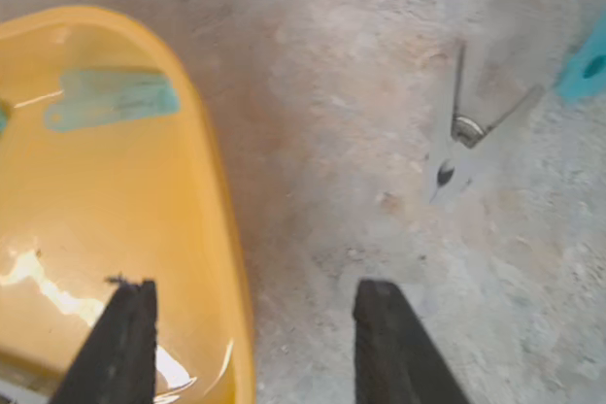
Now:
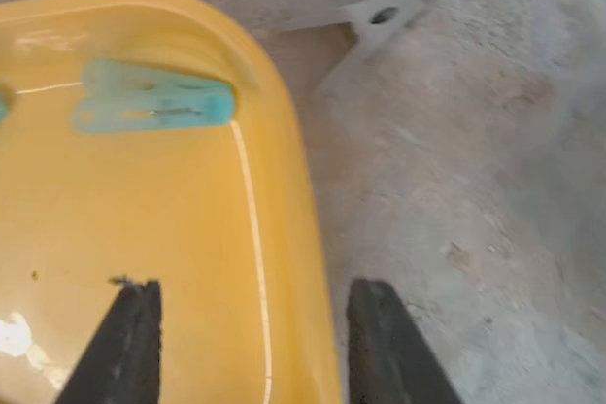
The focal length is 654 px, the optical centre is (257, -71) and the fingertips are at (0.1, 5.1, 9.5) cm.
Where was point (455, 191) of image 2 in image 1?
[385, 146]
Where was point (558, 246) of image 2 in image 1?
[483, 185]
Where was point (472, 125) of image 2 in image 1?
[396, 86]
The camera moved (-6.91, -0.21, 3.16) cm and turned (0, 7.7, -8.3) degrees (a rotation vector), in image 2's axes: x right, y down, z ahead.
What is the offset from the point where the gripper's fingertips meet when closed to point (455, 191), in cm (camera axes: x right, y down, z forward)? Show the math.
In image 1: (385, 146)
Lens distortion: small
With the camera's turn undone = (385, 146) rotated by (0, -7.7, 8.3) degrees = (264, 153)
Disparity in x = 264 − 455 = -191 px
Pixels from centre = 264 − 257 = 7 px
Depth = (focal length × move right − pixels from centre × move ahead) ÷ disparity = (654 × (-6.91) − 7 × 3.16) ÷ (-191) = (-4519.14 − 22.12) ÷ (-191) = -4541.26 ÷ (-191) = 23.8 cm
Right of the camera ≈ 7.3 cm
Down from the camera ≈ 8.9 cm
Offset = (right, down, depth) − fingertips = (7.3, 8.9, 23.8) − (0.1, 5.1, 9.5) = (7.2, 3.8, 14.3) cm
Between the fingers? no
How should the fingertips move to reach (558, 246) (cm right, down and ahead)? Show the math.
In image 1: (483, 185)
Lens distortion: small
With the camera's turn undone = (483, 185) rotated by (0, -7.7, 8.3) degrees = (351, 199)
Disparity in x = 351 − 558 = -207 px
Pixels from centre = 351 − 257 = 94 px
Depth = (focal length × move right − pixels from centre × move ahead) ÷ disparity = (654 × (-6.91) − 94 × 3.16) ÷ (-207) = (-4519.14 − 297.04) ÷ (-207) = -4816.18 ÷ (-207) = 23.3 cm
Right of the camera ≈ 10.8 cm
Down from the camera ≈ 10.5 cm
Offset = (right, down, depth) − fingertips = (10.8, 10.5, 23.3) − (0.1, 5.1, 9.5) = (10.7, 5.4, 13.8) cm
Between the fingers? no
